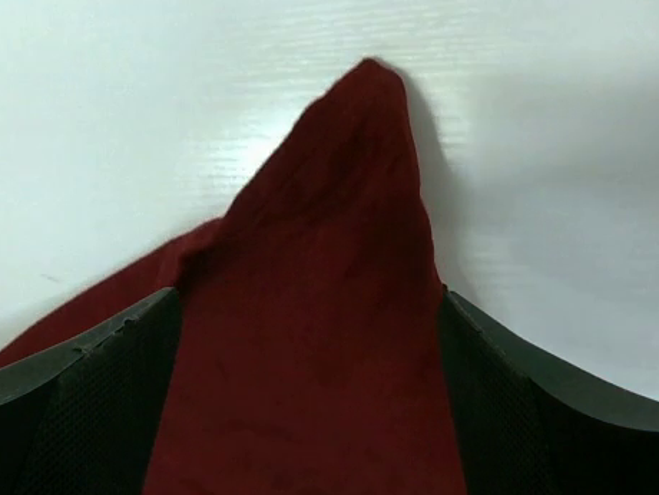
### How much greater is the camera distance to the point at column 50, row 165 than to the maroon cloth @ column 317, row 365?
4.3 cm

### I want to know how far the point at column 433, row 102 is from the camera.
18.8 cm

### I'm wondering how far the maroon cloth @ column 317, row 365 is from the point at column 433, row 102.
11.1 cm

